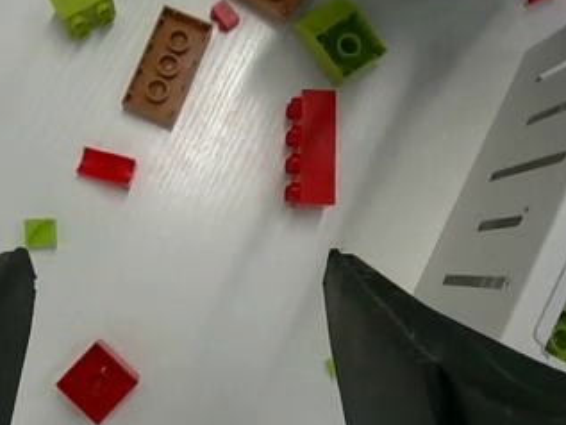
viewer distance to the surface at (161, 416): 0.39 meters
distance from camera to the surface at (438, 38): 0.43 meters
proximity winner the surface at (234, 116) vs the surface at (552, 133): the surface at (552, 133)
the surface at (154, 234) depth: 0.40 meters
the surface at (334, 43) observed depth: 0.41 meters
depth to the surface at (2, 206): 0.39 meters
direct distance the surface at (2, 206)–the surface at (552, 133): 0.29 meters
